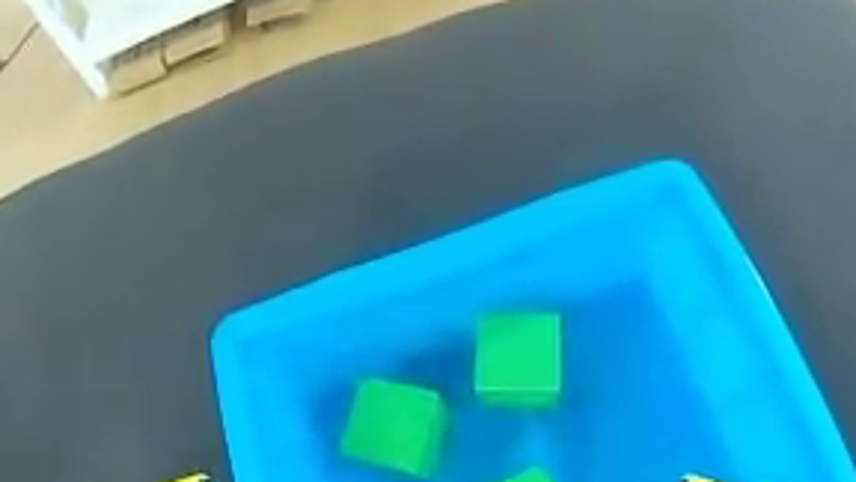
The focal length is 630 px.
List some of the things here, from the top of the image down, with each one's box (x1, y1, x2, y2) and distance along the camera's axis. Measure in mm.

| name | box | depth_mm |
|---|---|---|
| green cube | [476, 312, 562, 408] | 215 |
| green cube | [339, 378, 449, 479] | 213 |

